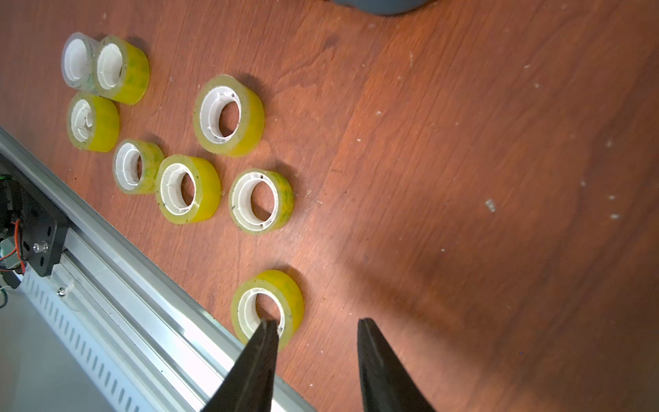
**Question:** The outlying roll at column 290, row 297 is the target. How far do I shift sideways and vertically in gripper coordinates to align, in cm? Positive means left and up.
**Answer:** [2.1, -2.6]

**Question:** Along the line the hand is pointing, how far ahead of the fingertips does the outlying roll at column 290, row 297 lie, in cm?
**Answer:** 4.3

